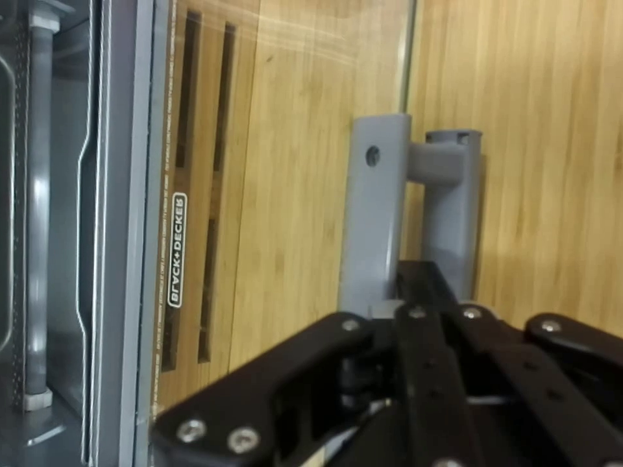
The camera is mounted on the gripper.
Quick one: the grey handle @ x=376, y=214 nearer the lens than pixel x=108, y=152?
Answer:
yep
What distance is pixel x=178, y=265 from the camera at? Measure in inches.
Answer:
around 11.7 in
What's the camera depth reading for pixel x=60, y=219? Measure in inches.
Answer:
around 13.3 in
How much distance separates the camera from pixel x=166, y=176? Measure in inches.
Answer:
around 11.2 in
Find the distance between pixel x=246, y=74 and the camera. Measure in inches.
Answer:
around 12.3 in
